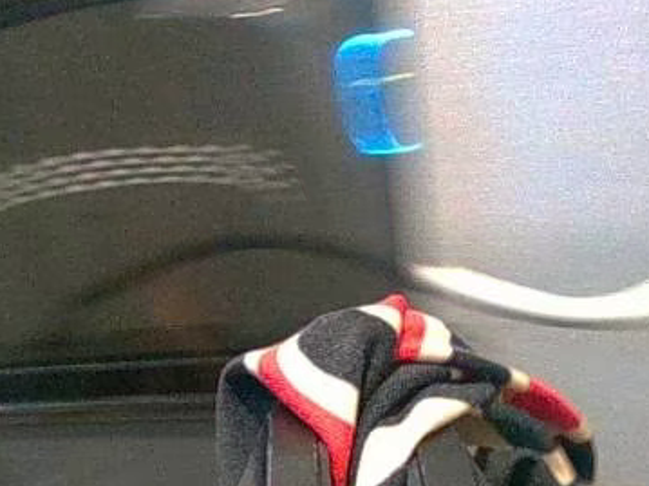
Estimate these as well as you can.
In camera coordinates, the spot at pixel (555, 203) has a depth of 604 millimeters.
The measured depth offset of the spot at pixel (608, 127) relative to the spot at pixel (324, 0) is 171 millimeters.
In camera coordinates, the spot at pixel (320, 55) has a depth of 425 millimeters.
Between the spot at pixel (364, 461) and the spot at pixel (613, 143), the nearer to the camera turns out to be the spot at pixel (364, 461).
